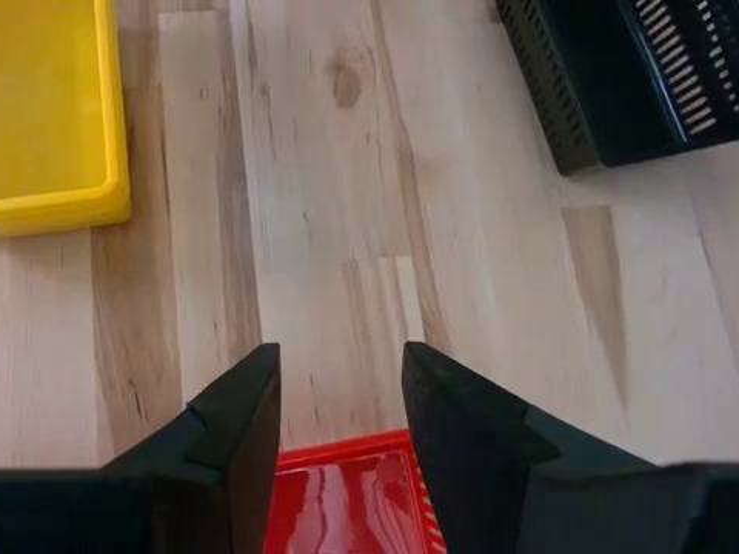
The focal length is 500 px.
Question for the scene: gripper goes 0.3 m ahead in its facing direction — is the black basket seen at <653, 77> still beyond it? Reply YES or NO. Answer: NO
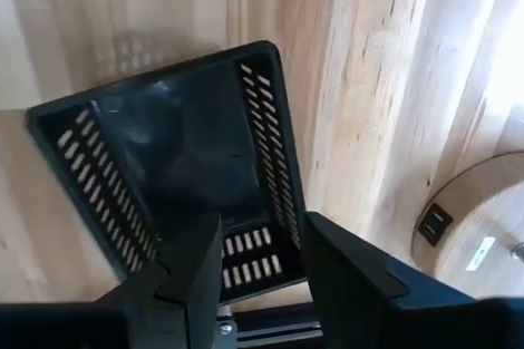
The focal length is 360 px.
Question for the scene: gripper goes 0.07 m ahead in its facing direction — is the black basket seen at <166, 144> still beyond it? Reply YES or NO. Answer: YES
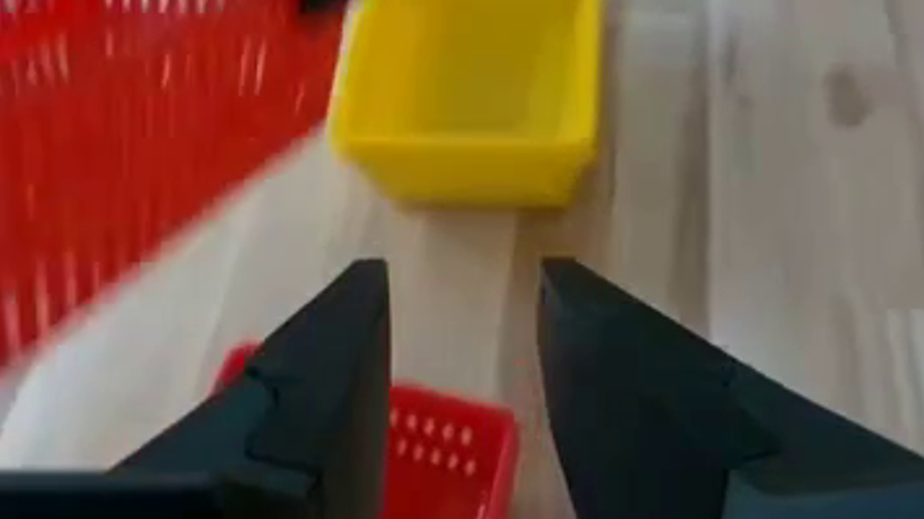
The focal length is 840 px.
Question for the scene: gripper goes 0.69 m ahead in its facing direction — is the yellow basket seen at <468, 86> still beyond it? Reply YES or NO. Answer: NO
